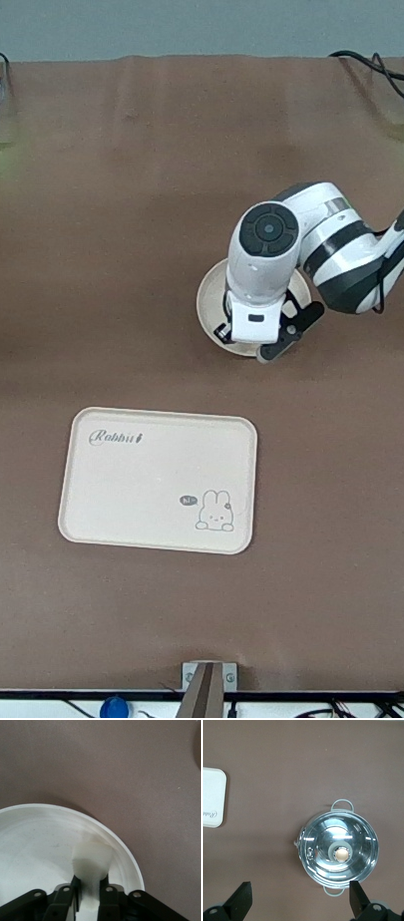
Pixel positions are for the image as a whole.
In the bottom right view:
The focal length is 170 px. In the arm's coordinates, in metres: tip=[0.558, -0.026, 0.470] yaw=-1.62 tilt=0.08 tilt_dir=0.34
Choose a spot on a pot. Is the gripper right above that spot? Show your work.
Pot: pixel (338, 850)
Going straight down, the gripper lands at: (310, 837)
Offset right in the picture ≈ 0.079 m
Offset up in the picture ≈ -0.030 m
Picture right, in the arm's axes = (cos(yaw), sin(yaw)) = (cos(-1.62), sin(-1.62)) = (-0.049, -0.999)
Picture up, in the arm's axes = (-sin(yaw), cos(yaw)) = (0.999, -0.049)
Move = offset right × picture right + offset up × picture up = 0.079 × (-0.049, -0.999) + (-0.030) × (0.999, -0.049) = (-0.034, -0.077) m
New position = tip + move = (0.558, -0.026) + (-0.034, -0.077) = (0.524, -0.103) m
Length of the move = √((-0.034)² + (-0.077)²) = 0.084 m
Lined up (within 0.02 m)? 0.084 ≥ 0.02, so no
